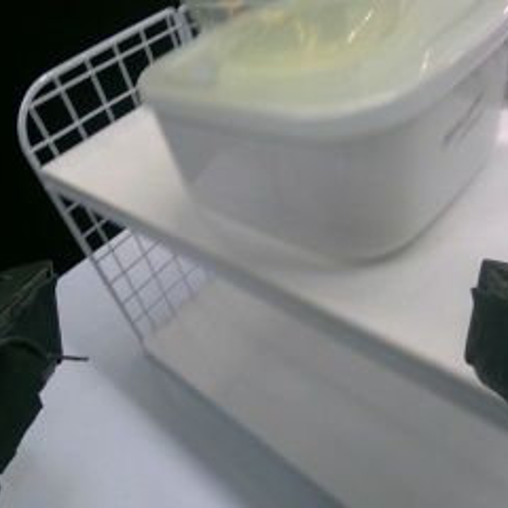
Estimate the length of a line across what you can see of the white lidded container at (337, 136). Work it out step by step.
True size: about 12.9 cm
Opposite edges: (164, 131), (496, 131)
Size in pixels = 496 - 164 = 332 px
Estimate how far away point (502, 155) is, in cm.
19.2
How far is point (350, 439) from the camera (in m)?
0.308
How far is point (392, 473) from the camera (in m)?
0.285
